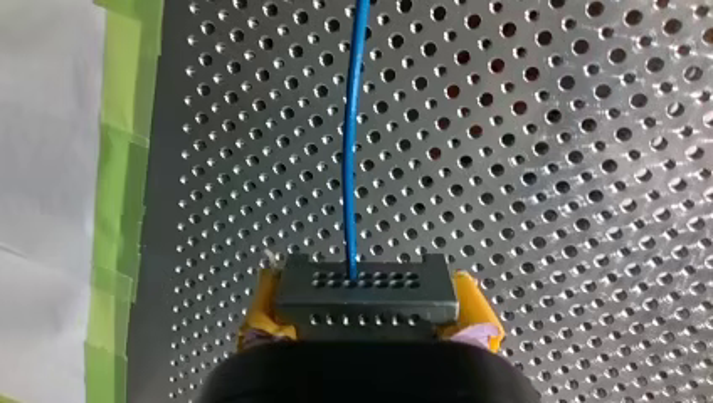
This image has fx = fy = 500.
Q: Is a grey connector visible?
A: Yes
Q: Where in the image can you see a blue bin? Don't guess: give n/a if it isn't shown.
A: n/a
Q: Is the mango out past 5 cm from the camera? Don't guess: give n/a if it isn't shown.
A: n/a
